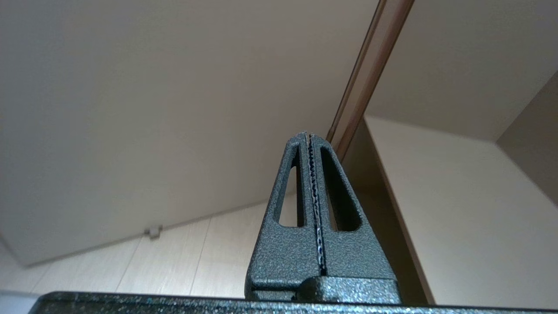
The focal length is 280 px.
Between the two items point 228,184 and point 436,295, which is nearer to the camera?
point 436,295

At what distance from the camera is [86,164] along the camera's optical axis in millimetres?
663

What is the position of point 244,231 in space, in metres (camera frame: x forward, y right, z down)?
(0.983, -0.117, 0.266)

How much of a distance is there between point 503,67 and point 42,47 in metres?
1.07

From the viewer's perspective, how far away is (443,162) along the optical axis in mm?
771

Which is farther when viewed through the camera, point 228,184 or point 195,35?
point 228,184

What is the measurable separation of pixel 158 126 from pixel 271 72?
1.018 feet

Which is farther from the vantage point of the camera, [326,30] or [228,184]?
[228,184]

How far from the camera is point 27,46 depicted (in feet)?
1.58

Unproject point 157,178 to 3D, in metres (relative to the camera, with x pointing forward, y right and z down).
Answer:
(0.785, -0.335, 0.064)

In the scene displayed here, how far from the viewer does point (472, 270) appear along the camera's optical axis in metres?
0.49

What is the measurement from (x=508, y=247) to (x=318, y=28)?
0.63m

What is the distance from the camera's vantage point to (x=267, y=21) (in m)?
0.64

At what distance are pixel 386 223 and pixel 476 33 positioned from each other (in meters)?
0.64

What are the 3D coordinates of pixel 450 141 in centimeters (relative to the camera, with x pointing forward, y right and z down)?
(89.3, 54.7, -4.3)

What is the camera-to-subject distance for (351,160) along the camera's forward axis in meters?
1.04

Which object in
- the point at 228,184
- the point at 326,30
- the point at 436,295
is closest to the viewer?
the point at 436,295

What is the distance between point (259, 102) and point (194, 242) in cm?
50.5

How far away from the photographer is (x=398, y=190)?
2.014 ft

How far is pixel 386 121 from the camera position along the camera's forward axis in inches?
35.96

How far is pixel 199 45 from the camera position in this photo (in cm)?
60.3

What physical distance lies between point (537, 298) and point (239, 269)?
71.1cm

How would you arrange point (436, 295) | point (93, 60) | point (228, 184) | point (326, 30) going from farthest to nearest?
1. point (228, 184)
2. point (326, 30)
3. point (93, 60)
4. point (436, 295)
